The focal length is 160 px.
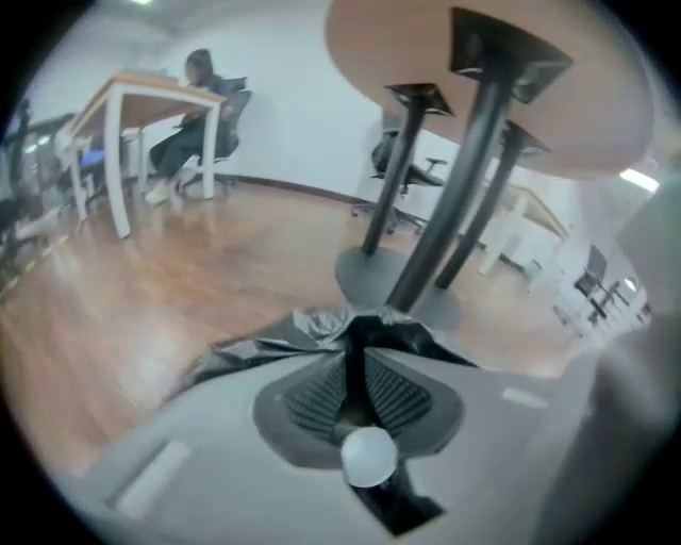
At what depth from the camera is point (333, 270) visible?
0.545 m

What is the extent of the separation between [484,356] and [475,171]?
0.506m

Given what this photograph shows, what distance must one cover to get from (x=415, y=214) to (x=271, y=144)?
5.460 feet

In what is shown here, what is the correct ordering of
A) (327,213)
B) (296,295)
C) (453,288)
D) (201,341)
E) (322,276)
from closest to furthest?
(201,341), (296,295), (322,276), (453,288), (327,213)

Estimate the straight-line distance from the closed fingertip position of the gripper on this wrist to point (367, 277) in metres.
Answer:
0.446

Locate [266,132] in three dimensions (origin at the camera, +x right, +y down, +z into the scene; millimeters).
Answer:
(-743, -1307, 1129)

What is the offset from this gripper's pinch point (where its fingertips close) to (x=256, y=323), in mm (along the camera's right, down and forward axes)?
(-200, 56, 203)

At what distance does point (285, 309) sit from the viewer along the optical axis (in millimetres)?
366

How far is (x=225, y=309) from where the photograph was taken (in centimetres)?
31.2

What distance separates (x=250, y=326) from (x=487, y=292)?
3.481 feet

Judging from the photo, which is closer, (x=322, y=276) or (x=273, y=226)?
(x=322, y=276)

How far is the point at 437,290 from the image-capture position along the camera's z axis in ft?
1.984

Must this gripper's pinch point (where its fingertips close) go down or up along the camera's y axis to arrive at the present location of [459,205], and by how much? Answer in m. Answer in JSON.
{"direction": "up", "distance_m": 0.171}

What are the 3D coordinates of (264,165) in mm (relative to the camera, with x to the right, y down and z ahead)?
(-809, -1058, 1320)

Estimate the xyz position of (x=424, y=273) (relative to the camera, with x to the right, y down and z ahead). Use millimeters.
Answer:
(164, 2, 321)

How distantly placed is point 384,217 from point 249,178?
158.6cm

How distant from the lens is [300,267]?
511mm

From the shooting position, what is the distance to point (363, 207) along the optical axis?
4.361 feet

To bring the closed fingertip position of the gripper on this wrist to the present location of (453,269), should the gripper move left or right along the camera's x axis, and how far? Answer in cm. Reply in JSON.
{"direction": "right", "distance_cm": 42.2}

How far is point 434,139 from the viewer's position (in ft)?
3.716

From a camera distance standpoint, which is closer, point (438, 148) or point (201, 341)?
point (201, 341)

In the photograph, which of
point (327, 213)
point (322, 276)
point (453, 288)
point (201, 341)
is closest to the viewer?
point (201, 341)

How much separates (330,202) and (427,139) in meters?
1.095

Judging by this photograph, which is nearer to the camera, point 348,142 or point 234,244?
point 234,244

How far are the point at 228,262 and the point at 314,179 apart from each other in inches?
51.98

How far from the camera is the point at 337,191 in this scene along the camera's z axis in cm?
149.3

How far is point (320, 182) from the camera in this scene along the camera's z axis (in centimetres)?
144.4
